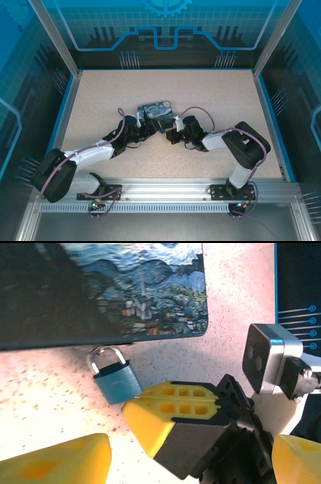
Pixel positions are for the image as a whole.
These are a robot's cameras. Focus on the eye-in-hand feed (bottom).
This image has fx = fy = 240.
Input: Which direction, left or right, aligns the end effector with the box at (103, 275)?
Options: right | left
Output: left
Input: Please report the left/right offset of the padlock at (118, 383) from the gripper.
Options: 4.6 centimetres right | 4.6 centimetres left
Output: 4.6 centimetres left
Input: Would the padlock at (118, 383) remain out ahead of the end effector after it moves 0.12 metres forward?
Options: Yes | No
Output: No
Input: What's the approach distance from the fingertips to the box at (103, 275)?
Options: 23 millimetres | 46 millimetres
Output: 46 millimetres
